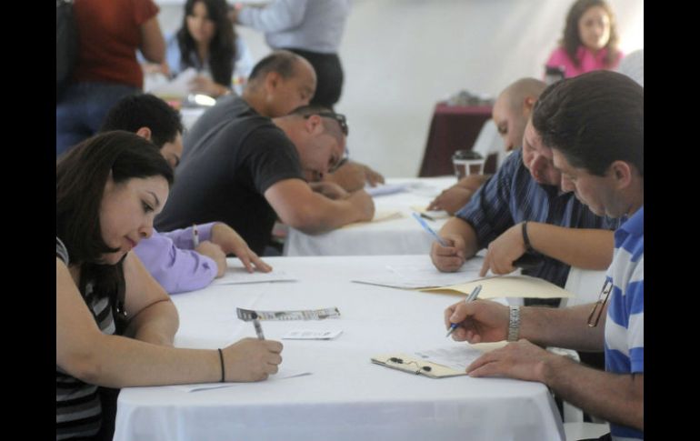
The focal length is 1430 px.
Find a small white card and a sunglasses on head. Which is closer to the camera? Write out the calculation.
Small white card: pixel (311, 335), depth ≈ 263.4 cm
Sunglasses on head: pixel (335, 117), depth ≈ 436.2 cm
Compare the depths: 263.4 < 436.2
Closer: small white card
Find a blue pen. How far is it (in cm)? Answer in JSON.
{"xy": [466, 300], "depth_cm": 267.8}
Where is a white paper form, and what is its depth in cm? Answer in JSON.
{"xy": [220, 385], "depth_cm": 236.5}
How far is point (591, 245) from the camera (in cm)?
316.5
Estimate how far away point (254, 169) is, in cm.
390.2
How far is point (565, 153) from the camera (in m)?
2.471
